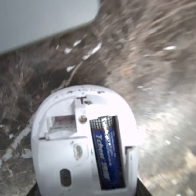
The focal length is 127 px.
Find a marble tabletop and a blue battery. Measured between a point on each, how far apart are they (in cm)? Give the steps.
Marble tabletop: at (185, 98), depth ≈ 10.5 cm
Blue battery: at (106, 155), depth ≈ 6.7 cm
Difference across the image ≈ 7.7 cm
Depth difference = 10.5 - 6.7 = 3.8 cm
Distance = sqrt(difference across the image^2 + depth difference^2) = sqrt(7.7^2 + 3.8^2) = 8.6 cm
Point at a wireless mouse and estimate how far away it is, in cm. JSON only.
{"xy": [79, 157], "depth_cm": 6.7}
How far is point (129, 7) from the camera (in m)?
0.096
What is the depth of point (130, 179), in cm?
6.9
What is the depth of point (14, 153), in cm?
11.5
